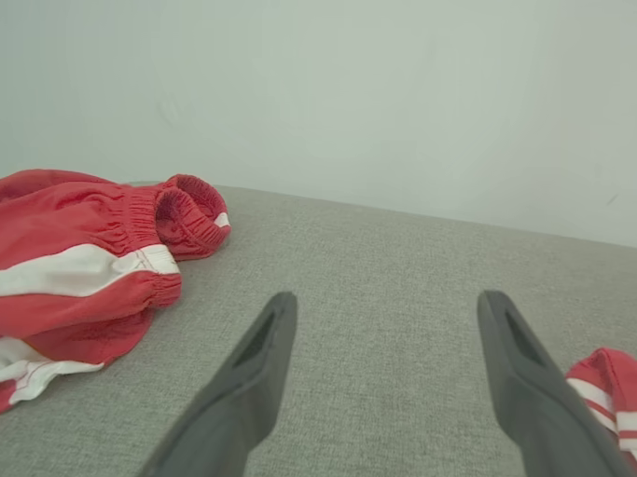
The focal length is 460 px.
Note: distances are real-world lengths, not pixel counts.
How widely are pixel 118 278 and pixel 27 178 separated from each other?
143 mm

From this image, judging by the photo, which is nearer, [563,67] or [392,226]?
[392,226]

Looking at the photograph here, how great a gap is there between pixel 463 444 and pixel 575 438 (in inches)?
5.83

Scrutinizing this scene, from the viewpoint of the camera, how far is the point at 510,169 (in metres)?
0.560

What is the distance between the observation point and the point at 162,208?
33.3 centimetres

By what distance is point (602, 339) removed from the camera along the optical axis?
0.844 ft

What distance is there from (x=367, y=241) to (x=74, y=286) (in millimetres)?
206

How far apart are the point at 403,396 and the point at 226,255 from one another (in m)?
0.175

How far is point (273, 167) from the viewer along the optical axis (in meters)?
0.621

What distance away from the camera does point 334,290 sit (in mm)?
299

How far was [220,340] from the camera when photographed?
255 mm

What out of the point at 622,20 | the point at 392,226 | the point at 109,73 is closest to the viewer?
the point at 392,226

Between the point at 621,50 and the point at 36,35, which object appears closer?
the point at 621,50

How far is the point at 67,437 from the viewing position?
0.203 meters

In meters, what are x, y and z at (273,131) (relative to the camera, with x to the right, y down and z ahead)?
(-0.053, -0.132, 0.603)

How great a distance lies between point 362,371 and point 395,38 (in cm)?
42.6

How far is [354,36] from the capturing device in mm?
541

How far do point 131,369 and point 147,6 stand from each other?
0.484m

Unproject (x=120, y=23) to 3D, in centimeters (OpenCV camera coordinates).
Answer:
(-22.8, -24.9, 59.0)

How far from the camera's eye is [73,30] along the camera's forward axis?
0.604m

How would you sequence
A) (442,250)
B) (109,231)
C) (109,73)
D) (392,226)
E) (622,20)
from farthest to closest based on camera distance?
1. (109,73)
2. (622,20)
3. (392,226)
4. (442,250)
5. (109,231)

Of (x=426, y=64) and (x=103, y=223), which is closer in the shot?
(x=103, y=223)

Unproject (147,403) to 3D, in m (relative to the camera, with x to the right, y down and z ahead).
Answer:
(-0.080, 0.078, 0.218)
